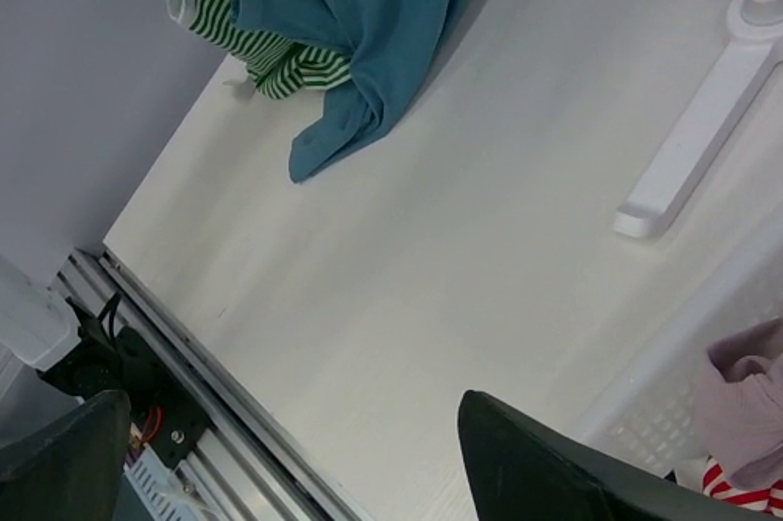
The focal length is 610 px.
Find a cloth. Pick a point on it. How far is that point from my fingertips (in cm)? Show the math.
Where the fingertips would meet: pixel (293, 398), depth: about 14.9 cm
Cloth: pixel (743, 389), depth: about 27.9 cm
Ahead = object depth - fingertip depth = 27.9 - 14.9 = 13.0 cm
Right of the fingertips: about 20.6 cm
Down from the fingertips: about 1.3 cm
Straight-line distance = sqrt(ahead^2 + right^2 + down^2) = sqrt(13.0^2 + 20.6^2 + 1.3^2) = 24.4 cm
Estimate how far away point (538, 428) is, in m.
0.113
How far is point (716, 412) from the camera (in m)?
0.296
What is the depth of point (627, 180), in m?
0.467
